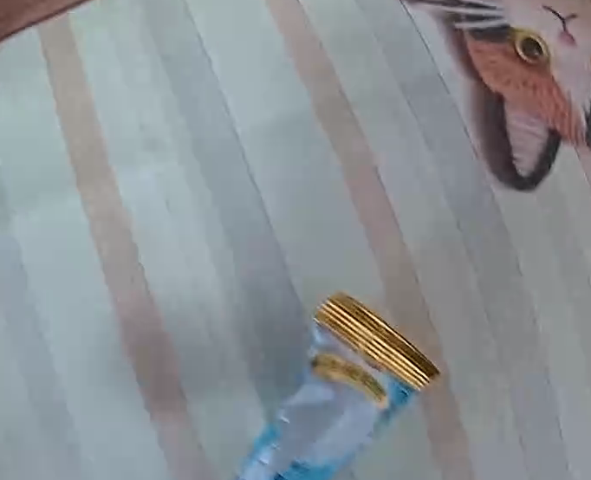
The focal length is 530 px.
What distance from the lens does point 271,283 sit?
0.17 m

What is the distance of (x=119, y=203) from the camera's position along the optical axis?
176 mm

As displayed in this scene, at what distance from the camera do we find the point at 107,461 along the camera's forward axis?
161 millimetres

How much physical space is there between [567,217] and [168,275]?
0.15m

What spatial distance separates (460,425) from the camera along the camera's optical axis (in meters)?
0.17

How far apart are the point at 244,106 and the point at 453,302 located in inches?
3.85

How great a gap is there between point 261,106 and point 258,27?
0.03 metres

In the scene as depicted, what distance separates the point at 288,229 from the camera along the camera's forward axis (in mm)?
177

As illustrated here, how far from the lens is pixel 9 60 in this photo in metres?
0.18

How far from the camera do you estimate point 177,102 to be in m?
0.18

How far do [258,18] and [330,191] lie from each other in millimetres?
73

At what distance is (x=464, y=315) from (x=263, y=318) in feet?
0.23

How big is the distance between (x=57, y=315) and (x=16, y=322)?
17 mm

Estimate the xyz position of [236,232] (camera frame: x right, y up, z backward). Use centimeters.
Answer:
(-1.9, 0.3, -17.6)

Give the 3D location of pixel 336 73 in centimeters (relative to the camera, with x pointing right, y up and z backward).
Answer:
(1.6, 6.1, -18.8)

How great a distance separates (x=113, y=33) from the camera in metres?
0.19

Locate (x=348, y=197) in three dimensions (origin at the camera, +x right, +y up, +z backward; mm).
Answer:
(18, 14, -180)

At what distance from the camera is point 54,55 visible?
0.18 meters
